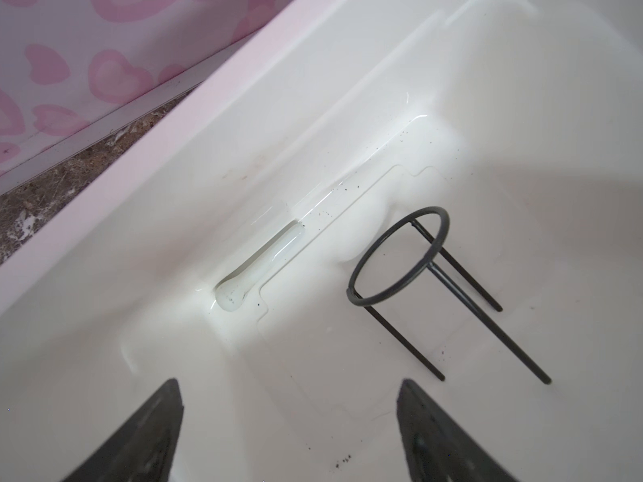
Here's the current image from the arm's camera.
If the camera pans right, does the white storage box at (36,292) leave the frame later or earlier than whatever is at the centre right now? Earlier
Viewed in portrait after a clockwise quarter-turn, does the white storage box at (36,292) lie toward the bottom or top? Top
